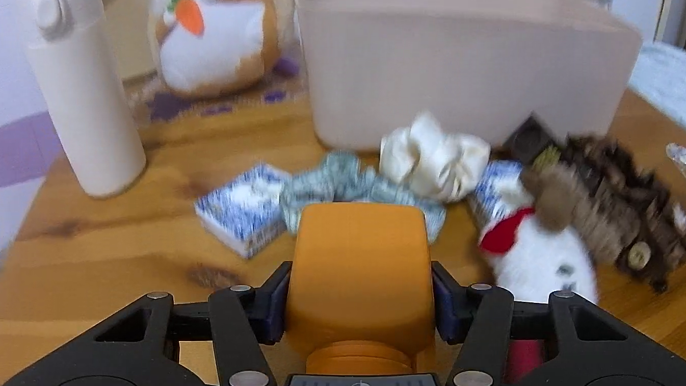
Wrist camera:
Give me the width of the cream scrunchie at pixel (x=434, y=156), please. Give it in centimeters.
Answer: Maybe 3.8 cm.
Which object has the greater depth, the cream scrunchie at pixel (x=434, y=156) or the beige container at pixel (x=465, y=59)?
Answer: The beige container is further away.
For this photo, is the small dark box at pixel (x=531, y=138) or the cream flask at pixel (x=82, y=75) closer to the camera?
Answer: I'd say the cream flask.
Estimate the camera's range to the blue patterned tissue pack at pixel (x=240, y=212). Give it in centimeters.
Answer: Looks like 22.3 cm.
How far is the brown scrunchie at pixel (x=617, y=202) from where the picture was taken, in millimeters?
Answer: Approximately 199 mm.
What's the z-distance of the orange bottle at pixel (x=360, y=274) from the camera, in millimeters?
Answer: Roughly 118 mm.
